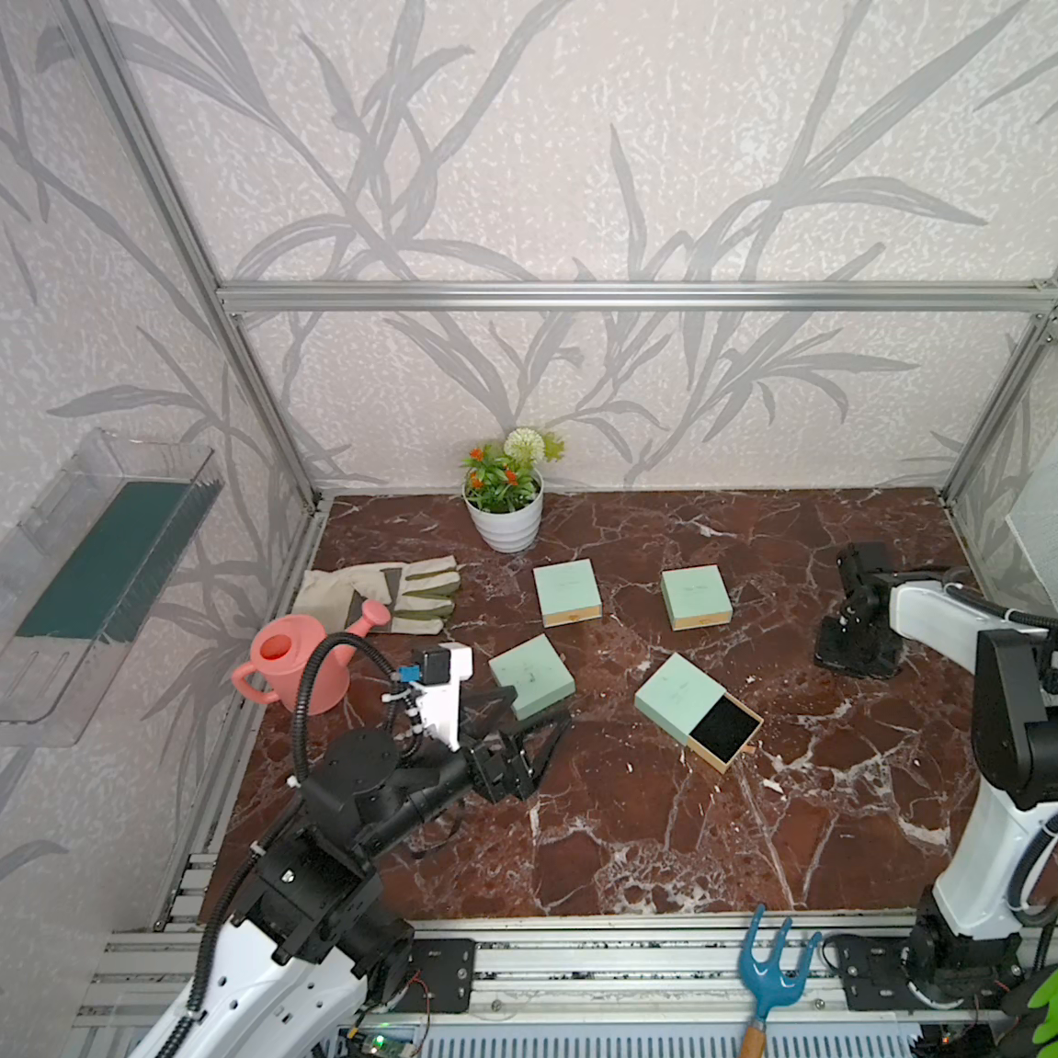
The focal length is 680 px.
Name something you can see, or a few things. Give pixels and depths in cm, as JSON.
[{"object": "mint jewelry box", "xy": [697, 597], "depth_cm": 105.5}, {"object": "beige gardening gloves", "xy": [418, 595], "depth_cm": 107.9}, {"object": "potted plant white pot", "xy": [517, 529], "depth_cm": 109.5}]
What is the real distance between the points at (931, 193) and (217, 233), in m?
0.94
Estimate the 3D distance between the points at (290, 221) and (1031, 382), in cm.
110.6
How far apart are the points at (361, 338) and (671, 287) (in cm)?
47.5
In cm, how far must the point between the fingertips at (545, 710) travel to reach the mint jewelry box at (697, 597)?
43.4
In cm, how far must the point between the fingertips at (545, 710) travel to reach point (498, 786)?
10.2
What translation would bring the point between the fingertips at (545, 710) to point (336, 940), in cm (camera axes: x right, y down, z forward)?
-14.9, 14.3, -15.6
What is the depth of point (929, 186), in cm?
87.4
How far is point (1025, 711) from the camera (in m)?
0.52
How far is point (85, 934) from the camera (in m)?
0.75
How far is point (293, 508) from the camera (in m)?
1.24
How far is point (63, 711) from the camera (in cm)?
55.4
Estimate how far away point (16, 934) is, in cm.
65.8
